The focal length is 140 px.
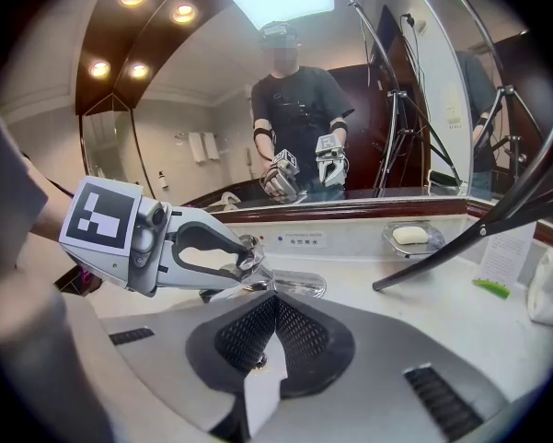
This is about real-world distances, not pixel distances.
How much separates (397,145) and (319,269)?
1.406 ft

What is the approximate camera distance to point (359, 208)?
23.5 centimetres

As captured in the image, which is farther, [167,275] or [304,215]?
[304,215]

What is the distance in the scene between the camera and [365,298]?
19.2 centimetres

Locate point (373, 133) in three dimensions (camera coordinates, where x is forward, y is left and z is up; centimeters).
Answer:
(88.2, -79.3, 72.3)

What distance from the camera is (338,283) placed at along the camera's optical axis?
24.0 cm

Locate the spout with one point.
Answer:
(257, 274)

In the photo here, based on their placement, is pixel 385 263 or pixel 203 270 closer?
pixel 203 270

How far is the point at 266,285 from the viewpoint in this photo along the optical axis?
26.0cm

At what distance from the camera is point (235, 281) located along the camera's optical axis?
0.533 feet

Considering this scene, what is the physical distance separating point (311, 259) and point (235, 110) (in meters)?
2.124

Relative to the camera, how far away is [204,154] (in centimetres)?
152.9

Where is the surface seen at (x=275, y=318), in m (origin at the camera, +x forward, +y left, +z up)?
(0.098, 0.001, -0.077)

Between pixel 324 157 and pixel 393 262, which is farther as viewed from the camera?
pixel 324 157

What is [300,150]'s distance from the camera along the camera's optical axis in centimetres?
74.1

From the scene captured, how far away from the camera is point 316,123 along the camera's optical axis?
2.134ft

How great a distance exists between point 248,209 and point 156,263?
0.809 ft

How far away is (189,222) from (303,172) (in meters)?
0.757
